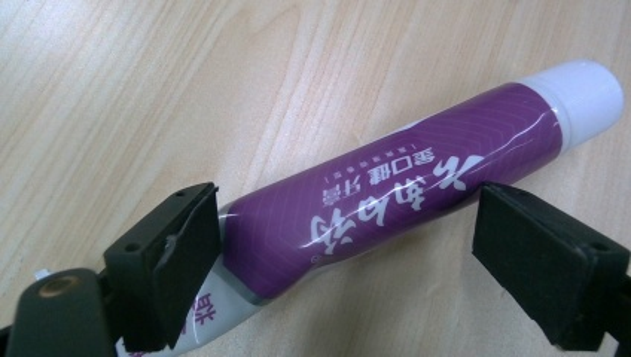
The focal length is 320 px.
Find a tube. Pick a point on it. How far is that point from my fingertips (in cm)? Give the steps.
Where the fingertips would meet: pixel (343, 200), depth ≈ 11.4 cm
Tube: pixel (329, 211), depth ≈ 8.7 cm
Ahead = object depth - fingertip depth = 8.7 - 11.4 = -2.7 cm
Right of the fingertips ≈ -0.6 cm
Down from the fingertips ≈ 0.1 cm
Total distance = sqrt(ahead^2 + right^2 + down^2) = sqrt((-2.7)^2 + (-0.6)^2 + 0.1^2) = 2.8 cm
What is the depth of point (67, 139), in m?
0.14
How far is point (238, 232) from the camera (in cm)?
9.1
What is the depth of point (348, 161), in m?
0.09
